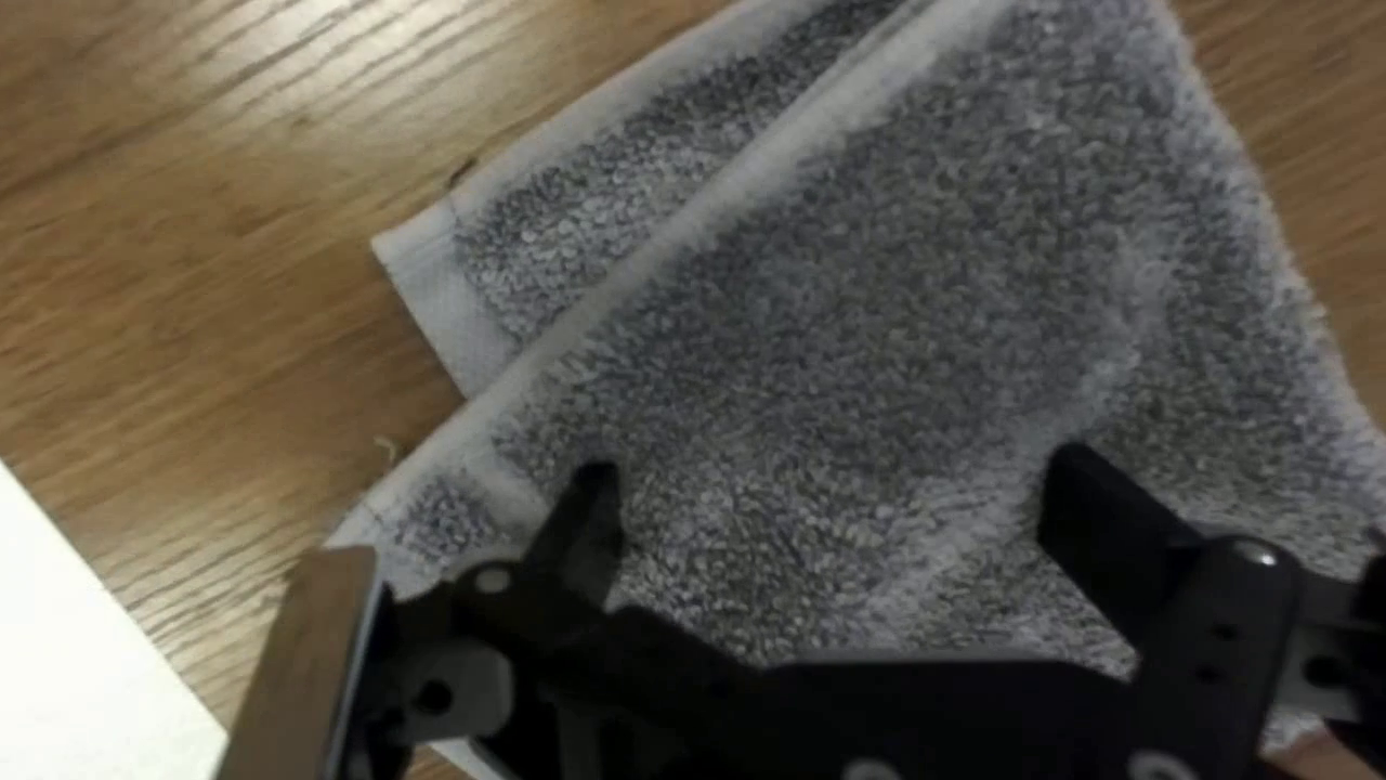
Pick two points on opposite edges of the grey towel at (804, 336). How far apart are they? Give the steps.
Real span ≈ 17.3 cm
Edges: (426, 336), (1332, 336)
Span in pixels = 1332 - 426 = 906 px
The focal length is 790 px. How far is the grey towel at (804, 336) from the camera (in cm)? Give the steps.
Depth = focal length · real span / span in pixels = 790 · 17.3 / 906 = 15.1 cm
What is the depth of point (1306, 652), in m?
0.114
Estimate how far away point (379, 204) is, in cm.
14.3
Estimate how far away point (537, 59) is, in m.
0.137
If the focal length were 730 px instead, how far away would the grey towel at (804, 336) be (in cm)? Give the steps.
Depth = focal length · real span / span in pixels = 730 · 17.3 / 906 = 13.9 cm
